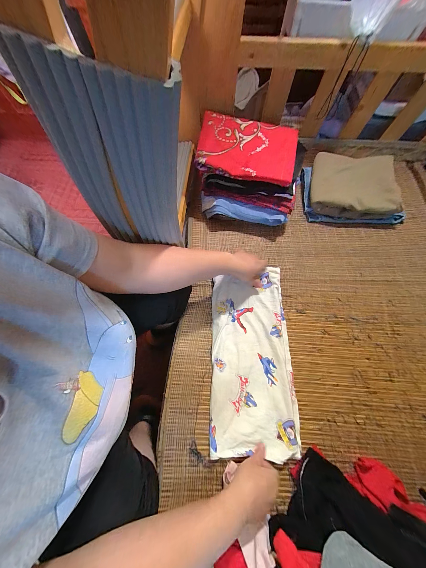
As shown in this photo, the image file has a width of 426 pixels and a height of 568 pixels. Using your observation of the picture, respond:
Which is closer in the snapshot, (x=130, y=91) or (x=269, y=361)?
(x=130, y=91)

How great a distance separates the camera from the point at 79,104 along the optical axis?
16.1cm

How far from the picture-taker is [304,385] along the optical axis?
1.448ft

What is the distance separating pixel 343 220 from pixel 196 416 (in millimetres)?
669

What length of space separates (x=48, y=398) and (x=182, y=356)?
28.3 centimetres

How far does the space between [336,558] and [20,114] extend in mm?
1920

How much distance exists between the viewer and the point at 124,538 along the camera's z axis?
9.02 inches

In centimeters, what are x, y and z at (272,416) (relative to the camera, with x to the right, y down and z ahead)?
(12.9, 28.6, 40.5)

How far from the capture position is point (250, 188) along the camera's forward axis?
0.490 meters

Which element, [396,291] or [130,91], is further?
[396,291]

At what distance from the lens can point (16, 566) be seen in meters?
0.146

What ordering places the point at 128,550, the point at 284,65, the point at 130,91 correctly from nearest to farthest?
the point at 130,91 < the point at 128,550 < the point at 284,65

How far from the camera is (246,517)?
26.5 centimetres

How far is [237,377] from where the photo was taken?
1.414 feet

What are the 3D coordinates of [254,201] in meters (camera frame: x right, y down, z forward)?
(0.113, -0.224, 0.509)

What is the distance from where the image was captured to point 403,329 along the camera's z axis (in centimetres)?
46.6

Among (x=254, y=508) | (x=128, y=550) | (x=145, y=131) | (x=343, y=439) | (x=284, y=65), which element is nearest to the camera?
(x=145, y=131)

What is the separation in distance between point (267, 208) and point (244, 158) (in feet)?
0.449

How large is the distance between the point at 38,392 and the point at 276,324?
43.9 cm

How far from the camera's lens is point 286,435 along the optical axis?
0.392 meters

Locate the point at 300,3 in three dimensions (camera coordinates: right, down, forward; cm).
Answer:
(19.9, -63.6, 42.5)

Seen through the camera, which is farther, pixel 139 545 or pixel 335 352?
pixel 335 352

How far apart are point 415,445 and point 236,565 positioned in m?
0.415
